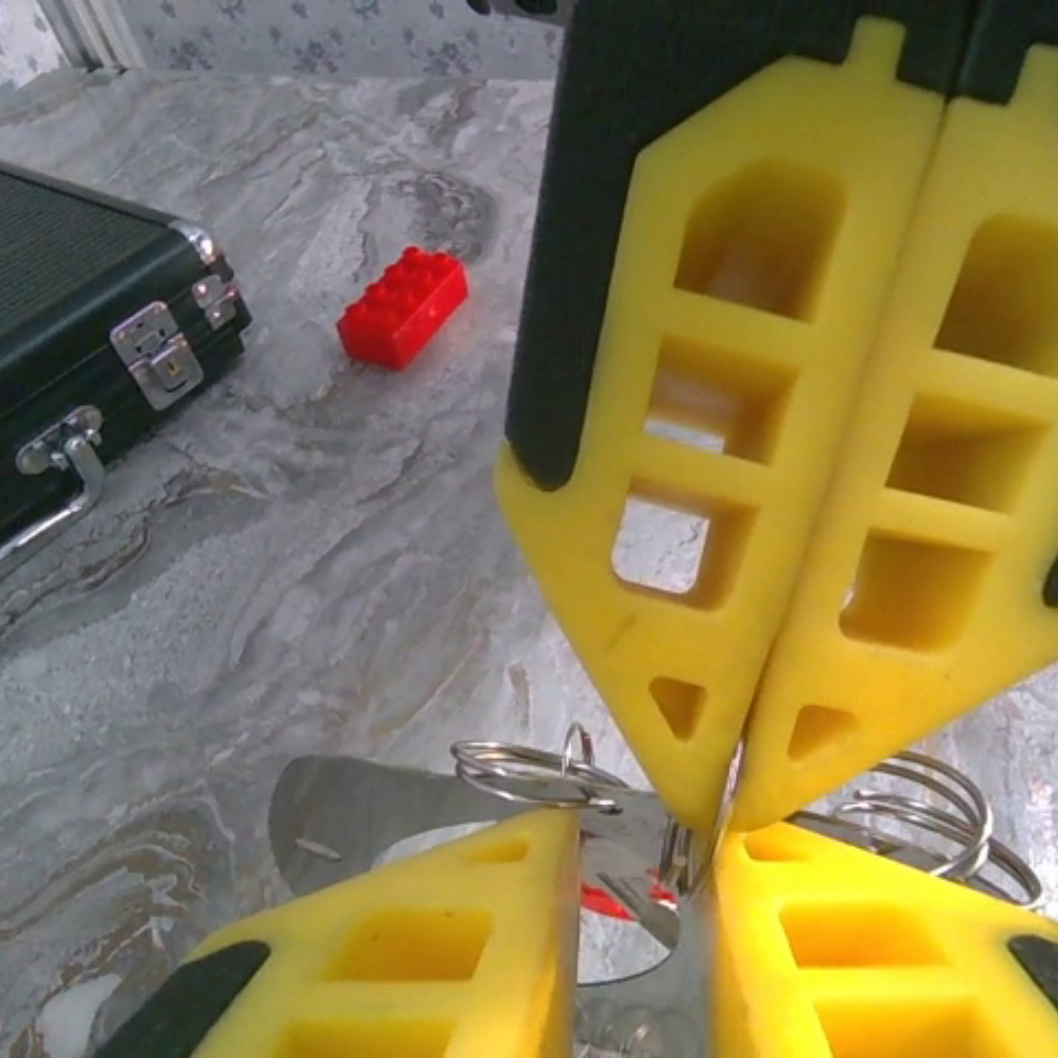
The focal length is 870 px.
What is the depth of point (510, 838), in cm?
8.2
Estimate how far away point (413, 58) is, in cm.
68.7
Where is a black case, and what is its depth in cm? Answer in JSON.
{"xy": [62, 303], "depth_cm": 32.8}
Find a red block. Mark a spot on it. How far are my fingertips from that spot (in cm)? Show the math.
Where the fingertips would meet: pixel (631, 855), depth ≈ 9.3 cm
Red block: pixel (384, 329), depth ≈ 38.6 cm
Ahead = object depth - fingertip depth = 38.6 - 9.3 = 29.3 cm
Right of the fingertips ≈ -10.6 cm
Down from the fingertips ≈ -12.5 cm
Straight-line distance = √(ahead² + right² + down²) = √(29.3² + (-10.6)² + (-12.5)²) = 33.6 cm
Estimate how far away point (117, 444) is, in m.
0.355
